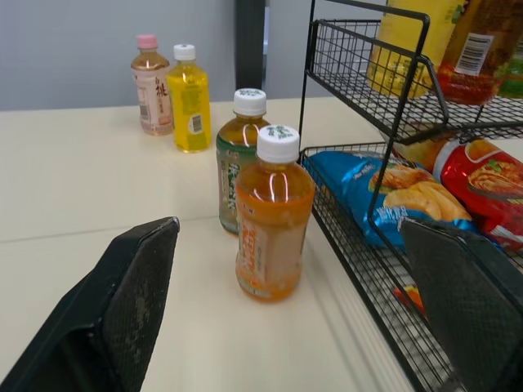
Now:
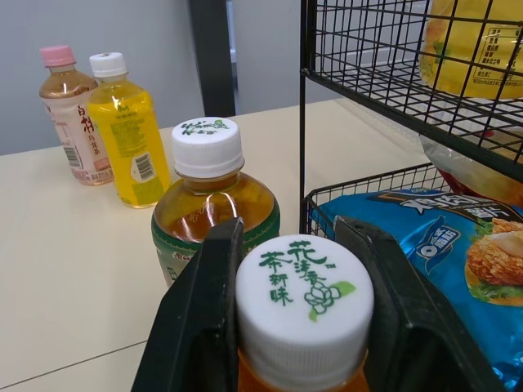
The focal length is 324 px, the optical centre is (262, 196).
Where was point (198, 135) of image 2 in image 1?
[247, 95]
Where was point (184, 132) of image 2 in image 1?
[241, 93]
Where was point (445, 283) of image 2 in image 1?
[360, 187]
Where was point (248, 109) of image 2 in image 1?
[272, 96]
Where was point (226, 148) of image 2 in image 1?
[259, 102]
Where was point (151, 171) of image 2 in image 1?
[200, 127]
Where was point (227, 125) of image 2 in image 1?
[260, 93]
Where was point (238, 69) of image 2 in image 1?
[267, 63]
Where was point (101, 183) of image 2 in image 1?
[160, 134]
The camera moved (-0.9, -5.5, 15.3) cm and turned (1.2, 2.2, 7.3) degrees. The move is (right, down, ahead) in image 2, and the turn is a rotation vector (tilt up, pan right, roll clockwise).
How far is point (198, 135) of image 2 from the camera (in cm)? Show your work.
In image 1: (247, 95)
Lens distortion: small
Without the rotation = (247, 95) rotated by (-1.2, -2.2, -7.3) degrees = (222, 106)
Parallax in y = 106 - 135 = -29 px
Pixels from centre = 106 - 196 = -90 px
Depth = (focal length · move down - pixels from centre · move ahead) / parallax = (324 · (-5.5) - (-90) · 15.3) / (-29) = (-1782 - (-1377)) / (-29) = -405 / (-29) = 14.0 cm
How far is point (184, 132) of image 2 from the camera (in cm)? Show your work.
In image 1: (241, 93)
Lens distortion: small
Without the rotation = (241, 93) rotated by (-1.2, -2.2, -7.3) degrees = (216, 104)
Parallax in x = 216 - 184 = 32 px
Pixels from centre = 216 - 262 = -46 px
Depth = (focal length · move right - pixels from centre · move ahead) / parallax = (324 · (-0.9) - (-46) · 15.3) / 32 = (-291.6 - (-703.8)) / 32 = 412.2 / 32 = 12.9 cm
